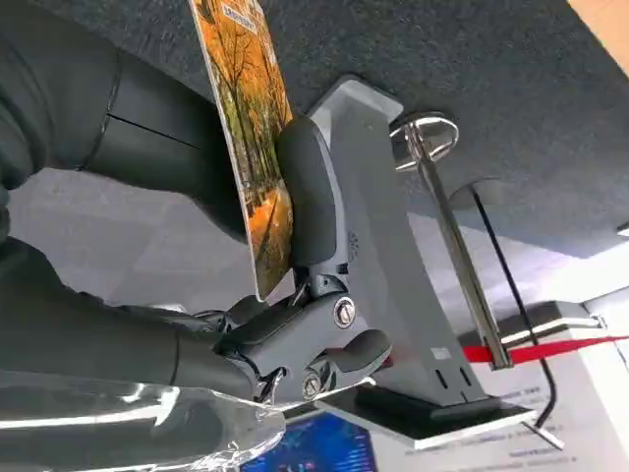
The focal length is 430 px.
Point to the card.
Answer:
[255,147]

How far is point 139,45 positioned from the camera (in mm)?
1128

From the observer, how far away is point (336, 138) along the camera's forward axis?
4.589 ft

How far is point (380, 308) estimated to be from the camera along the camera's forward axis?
112.5cm

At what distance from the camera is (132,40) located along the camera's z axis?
3.653ft

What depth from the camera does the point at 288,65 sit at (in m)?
1.297

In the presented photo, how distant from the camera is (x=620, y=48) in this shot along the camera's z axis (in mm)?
385
